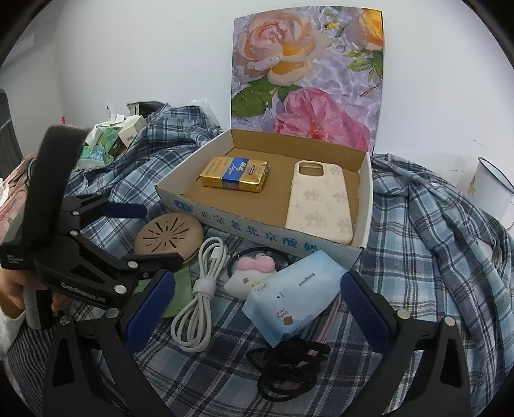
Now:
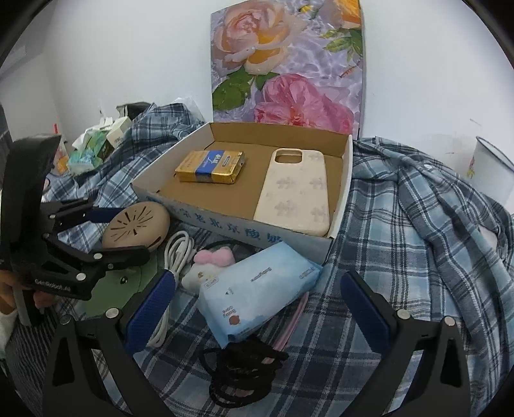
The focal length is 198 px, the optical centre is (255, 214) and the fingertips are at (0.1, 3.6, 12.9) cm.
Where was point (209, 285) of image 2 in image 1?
[259, 290]
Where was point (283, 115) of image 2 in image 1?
[303, 127]
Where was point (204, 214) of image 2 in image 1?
[238, 221]
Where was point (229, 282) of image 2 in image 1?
[279, 286]
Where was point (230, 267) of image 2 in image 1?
[276, 273]
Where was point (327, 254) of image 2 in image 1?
[355, 261]
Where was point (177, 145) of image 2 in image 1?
[200, 150]
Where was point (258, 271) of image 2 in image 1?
[304, 276]
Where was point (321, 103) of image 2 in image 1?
[340, 119]
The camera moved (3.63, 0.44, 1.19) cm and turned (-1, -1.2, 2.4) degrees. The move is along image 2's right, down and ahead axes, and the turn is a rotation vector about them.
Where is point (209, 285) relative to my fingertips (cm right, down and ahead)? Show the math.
Match in image 1: (259, 290)
Lens distortion: small
Corrected for the turn = (259, 290) rotated by (1, 1.2, -2.4) degrees = (266, 286)
Disparity in x = 266 − 209 = 57 px
Pixels from centre = 266 − 255 = 11 px
Depth = (focal length × move right − pixels from centre × move ahead) / disparity = (198 × 3.63 − 11 × 1.19) / 57 = (718.74 − 13.09) / 57 = 705.65 / 57 = 12.4 cm
Right of the camera ≈ -3.1 cm
Down from the camera ≈ 4.7 cm
From the fingertips = (right, down, depth) − fingertips = (-3.1, 4.7, 12.4) − (0.1, 3.6, 12.9) = (-3.2, 1.1, -0.5) cm
Between the fingers? maybe
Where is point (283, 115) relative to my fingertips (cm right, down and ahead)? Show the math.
Match in image 1: (303, 127)
Lens distortion: too large to triangulate
Depth ≈ 29.1 cm
Right of the camera ≈ 4.5 cm
Down from the camera ≈ -16.1 cm
From the fingertips = (right, down, depth) − fingertips = (4.5, -16.1, 29.1) − (0.1, 3.6, 12.9) = (4.4, -19.7, 16.2) cm
Between the fingers? no
